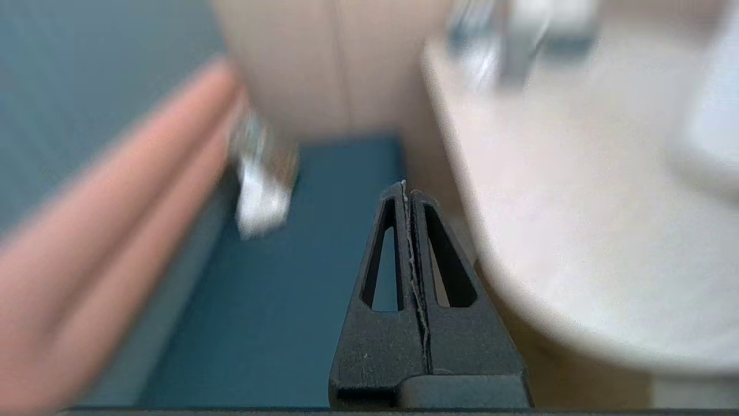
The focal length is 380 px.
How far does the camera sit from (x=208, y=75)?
3.410ft

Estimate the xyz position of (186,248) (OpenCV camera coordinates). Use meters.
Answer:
(-0.423, 0.080, 0.863)

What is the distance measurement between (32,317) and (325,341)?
0.431 meters

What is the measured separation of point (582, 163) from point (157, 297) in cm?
79.8

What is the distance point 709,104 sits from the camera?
1.486 ft

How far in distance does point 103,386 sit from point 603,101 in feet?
3.316

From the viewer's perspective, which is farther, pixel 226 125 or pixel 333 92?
pixel 333 92

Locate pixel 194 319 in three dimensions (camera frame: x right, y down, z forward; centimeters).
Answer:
(-37.5, 22.5, 80.0)

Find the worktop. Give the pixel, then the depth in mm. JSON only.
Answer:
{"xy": [577, 231], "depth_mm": 444}

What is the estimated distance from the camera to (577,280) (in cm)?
38.5

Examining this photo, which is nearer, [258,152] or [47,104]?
[47,104]

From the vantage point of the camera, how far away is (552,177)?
0.540 metres

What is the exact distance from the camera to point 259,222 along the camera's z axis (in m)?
1.017

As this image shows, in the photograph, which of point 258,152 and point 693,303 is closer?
point 693,303

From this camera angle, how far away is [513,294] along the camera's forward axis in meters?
0.381

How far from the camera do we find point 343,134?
1495 millimetres

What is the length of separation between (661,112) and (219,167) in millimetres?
949

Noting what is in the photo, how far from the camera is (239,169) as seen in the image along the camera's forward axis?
1.098 meters
